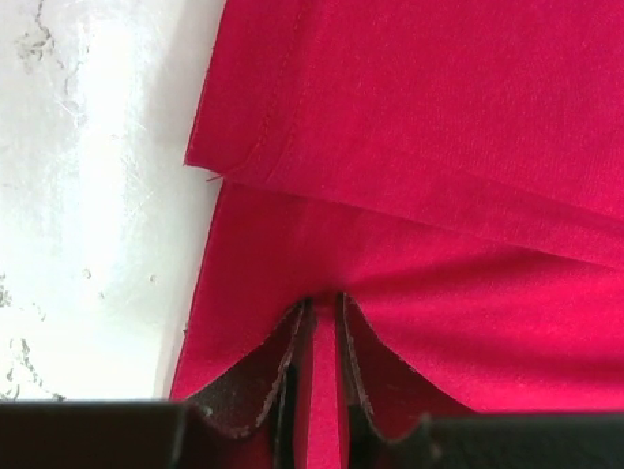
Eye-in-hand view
Looking at the point at (316, 199) and the point at (235, 378), what sits nearer the lens is the point at (235, 378).
Looking at the point at (309, 14) and the point at (605, 291), what sits nearer the lens is the point at (309, 14).
The vector from the point at (496, 11) to the point at (309, 14) has a length of 4.6 cm.
The real-world distance between the point at (235, 378) and the point at (605, 291) is approximately 13.3 cm.
As far as I can tell, the point at (341, 171) is 13.8 cm from the camera.
The scene depth at the point at (296, 12) is 12.2 cm.
